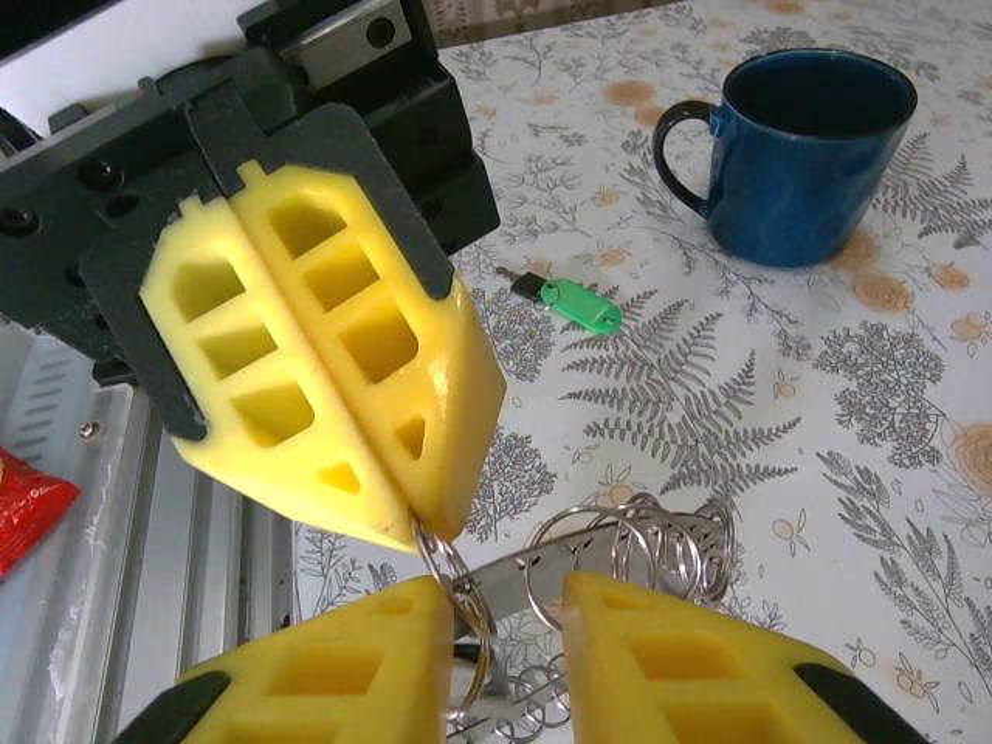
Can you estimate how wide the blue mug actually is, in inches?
Around 4.1in, I'd say.
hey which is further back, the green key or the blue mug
I'd go with the green key.
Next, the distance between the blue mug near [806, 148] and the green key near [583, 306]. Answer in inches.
Estimated: 5.1in.
